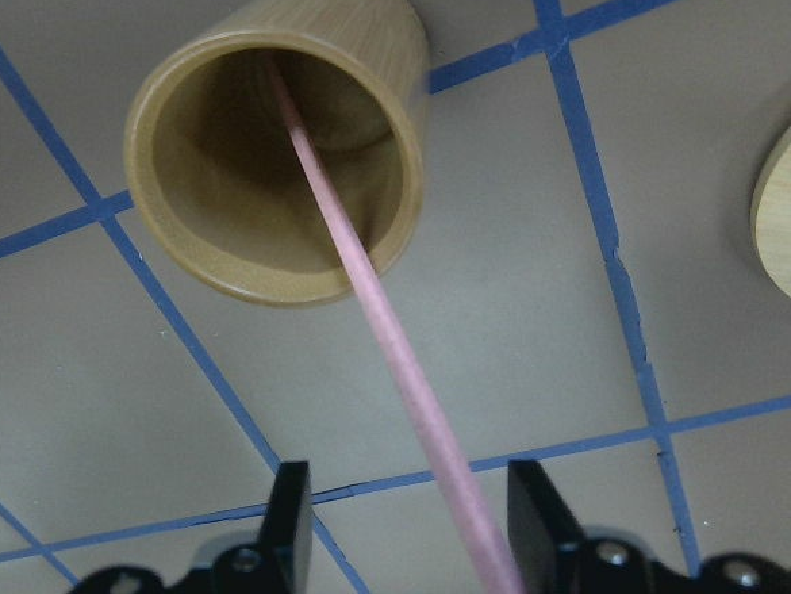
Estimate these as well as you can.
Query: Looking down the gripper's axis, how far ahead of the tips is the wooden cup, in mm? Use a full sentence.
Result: In the gripper's forward direction, the gap from the tips to the wooden cup measures 61 mm.
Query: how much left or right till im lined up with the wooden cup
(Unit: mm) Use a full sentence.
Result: The lateral offset of the wooden cup from the gripper fingertips is 61 mm to the left.
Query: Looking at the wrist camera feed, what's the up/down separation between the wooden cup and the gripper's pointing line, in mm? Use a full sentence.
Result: According to the wrist camera, the wooden cup sits relative to the claw's center line at 82 mm up.
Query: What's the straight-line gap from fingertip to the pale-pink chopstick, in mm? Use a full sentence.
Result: The Euclidean distance from the gripper fingertips to the pale-pink chopstick is 31 mm.
